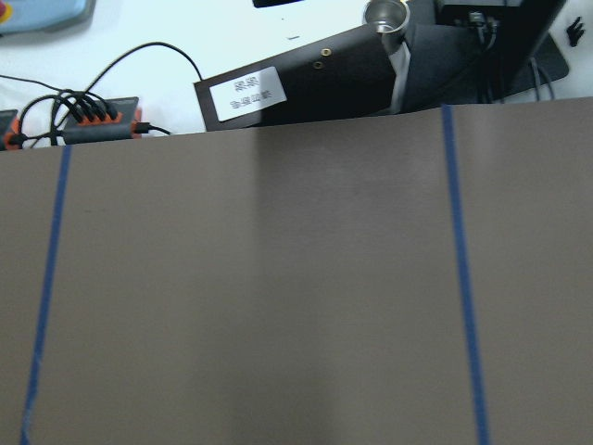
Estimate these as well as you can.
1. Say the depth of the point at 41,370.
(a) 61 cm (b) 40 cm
b
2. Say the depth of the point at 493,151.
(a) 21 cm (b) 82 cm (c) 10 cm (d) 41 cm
d
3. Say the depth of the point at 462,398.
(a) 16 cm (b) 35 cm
b
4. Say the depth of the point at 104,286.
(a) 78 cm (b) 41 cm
b
